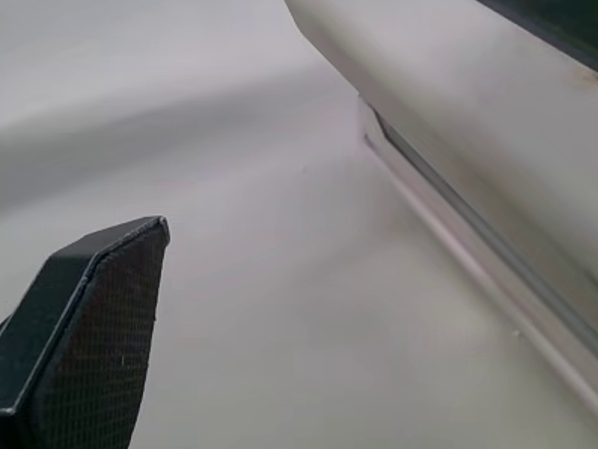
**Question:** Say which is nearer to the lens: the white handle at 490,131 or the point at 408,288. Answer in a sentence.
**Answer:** When the white handle at 490,131 and the point at 408,288 are compared by distance to the camera, the closer is the white handle at 490,131.

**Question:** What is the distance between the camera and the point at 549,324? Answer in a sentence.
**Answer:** The z-distance from the camera to the point at 549,324 is 9.0 inches.

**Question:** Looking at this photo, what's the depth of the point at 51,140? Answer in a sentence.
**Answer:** The distance between the lens and the point at 51,140 is 14.3 inches.

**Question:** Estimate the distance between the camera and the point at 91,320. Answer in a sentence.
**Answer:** The image puts the point at 91,320 at a depth of 2.8 inches.

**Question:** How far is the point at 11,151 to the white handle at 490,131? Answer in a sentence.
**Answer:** Going straight from the point at 11,151 to the white handle at 490,131 covers 13.1 inches.

